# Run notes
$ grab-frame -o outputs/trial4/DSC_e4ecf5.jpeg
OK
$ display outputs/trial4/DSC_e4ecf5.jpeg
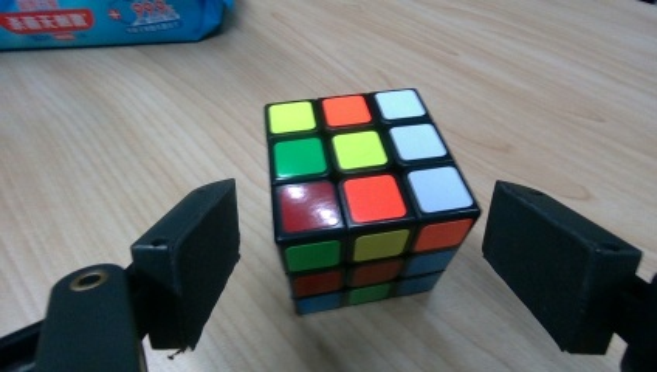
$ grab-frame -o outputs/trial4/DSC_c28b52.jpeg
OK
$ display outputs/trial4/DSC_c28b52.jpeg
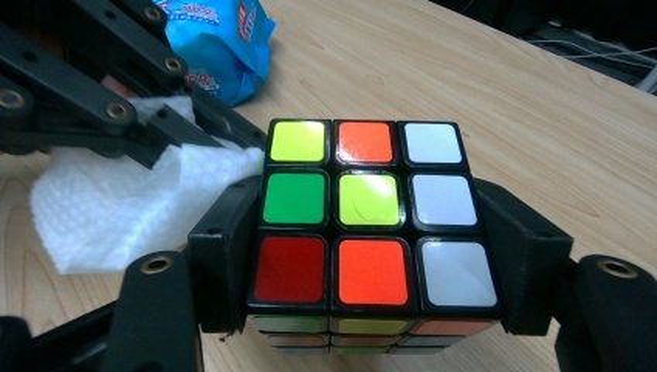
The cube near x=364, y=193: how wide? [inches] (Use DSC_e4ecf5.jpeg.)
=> About 2.0 inches across.
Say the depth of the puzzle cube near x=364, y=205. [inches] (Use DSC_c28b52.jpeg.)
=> 3.4 inches.
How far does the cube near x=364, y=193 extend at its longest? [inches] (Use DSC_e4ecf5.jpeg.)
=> Roughly 2.9 inches at its longest.
